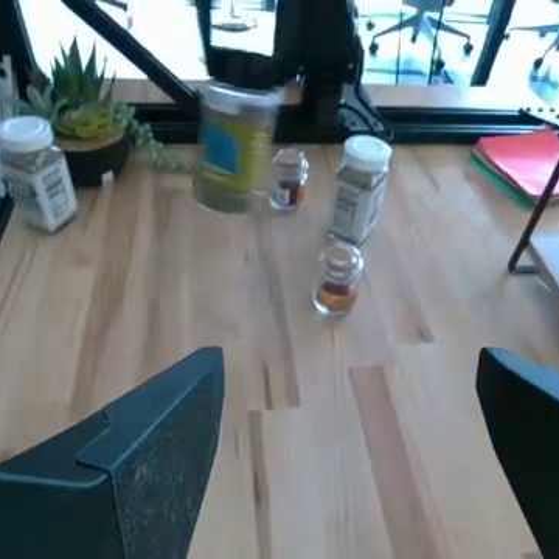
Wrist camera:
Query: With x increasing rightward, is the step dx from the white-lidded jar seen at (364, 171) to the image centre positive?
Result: No.
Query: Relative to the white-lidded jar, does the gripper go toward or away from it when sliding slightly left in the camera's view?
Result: Away from.
